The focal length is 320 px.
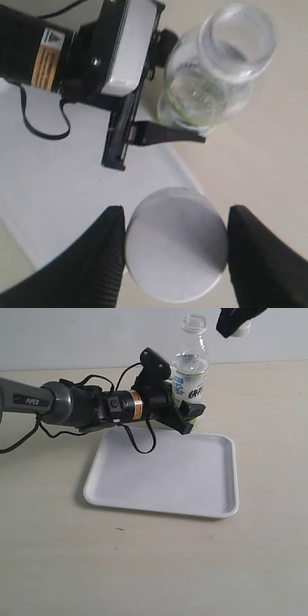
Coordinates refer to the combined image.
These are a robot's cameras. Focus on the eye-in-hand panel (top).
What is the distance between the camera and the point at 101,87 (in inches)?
8.12

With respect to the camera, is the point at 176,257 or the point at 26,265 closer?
the point at 176,257

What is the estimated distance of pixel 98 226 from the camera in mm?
99

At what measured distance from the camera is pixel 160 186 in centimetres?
36.0

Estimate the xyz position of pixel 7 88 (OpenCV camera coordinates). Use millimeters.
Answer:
(-165, -75, 370)

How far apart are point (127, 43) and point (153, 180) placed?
0.193 meters

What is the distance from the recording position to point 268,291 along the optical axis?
75 millimetres

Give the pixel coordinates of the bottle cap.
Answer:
[176, 246]

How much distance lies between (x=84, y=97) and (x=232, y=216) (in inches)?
6.11

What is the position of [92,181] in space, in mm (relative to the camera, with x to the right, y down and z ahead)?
(-69, 30, 362)

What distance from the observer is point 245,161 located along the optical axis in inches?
14.40

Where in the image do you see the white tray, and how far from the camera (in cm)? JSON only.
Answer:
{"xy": [40, 173], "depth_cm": 36.2}

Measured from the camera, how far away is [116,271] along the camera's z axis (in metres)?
0.105

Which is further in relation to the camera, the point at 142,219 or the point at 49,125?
the point at 49,125

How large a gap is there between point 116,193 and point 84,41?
0.178 metres

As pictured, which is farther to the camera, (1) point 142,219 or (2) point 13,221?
(2) point 13,221

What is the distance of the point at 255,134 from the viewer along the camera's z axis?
1.212ft

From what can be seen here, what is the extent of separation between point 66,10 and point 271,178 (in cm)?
31.1

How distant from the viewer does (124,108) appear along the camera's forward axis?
23.1 centimetres
